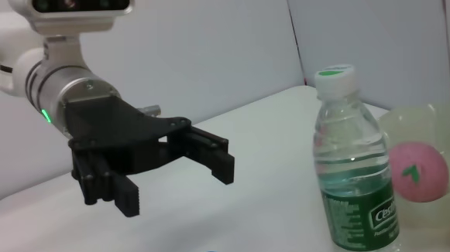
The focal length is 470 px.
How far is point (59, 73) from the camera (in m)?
0.374
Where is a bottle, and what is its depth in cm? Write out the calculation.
Position in the image: (350, 151)
Endpoints: (318, 178), (388, 164)
Size in pixels = √((388 - 318)² + (178 - 164)²) = 71 px
Real size ≈ 5.6 cm
Distance from the camera = focal length × real size / size in pixels = 470 × 5.6 / 71 = 37.1 cm
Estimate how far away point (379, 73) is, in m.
0.714
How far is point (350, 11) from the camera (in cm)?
72.0
